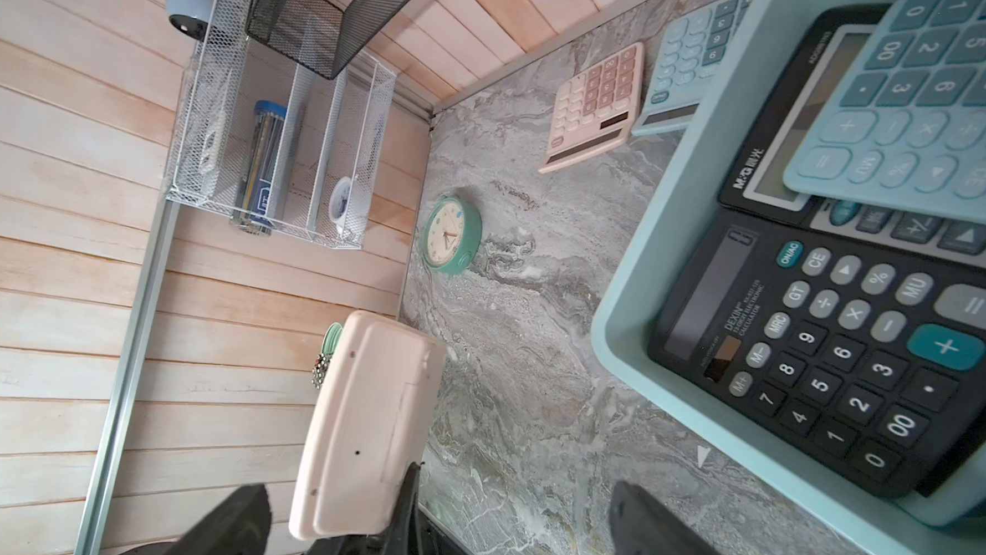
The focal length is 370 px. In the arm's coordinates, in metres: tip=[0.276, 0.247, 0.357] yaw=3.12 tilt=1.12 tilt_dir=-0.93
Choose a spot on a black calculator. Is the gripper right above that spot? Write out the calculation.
Black calculator: at (834, 332)
Going straight down, the gripper lands at: (786, 453)
Error right in the image ≈ 0.056 m
Error up in the image ≈ 0.069 m
Image right, in the arm's axes = (cos(yaw), sin(yaw)) = (cos(3.12), sin(3.12)) = (-1.000, 0.022)
Image up, in the arm's axes = (-sin(yaw), cos(yaw)) = (-0.022, -1.000)
Move = error right · image right + error up · image up = 0.056 · (-1.000, 0.022) + 0.069 · (-0.022, -1.000) = (-0.058, -0.068) m
Target = tip + move = (0.276, 0.247) + (-0.058, -0.068) = (0.218, 0.179) m
Length of the move = √((-0.058)² + (-0.068)²) = 0.089 m
Lined up (within 0.02 m)? 0.089 ≥ 0.02, so no
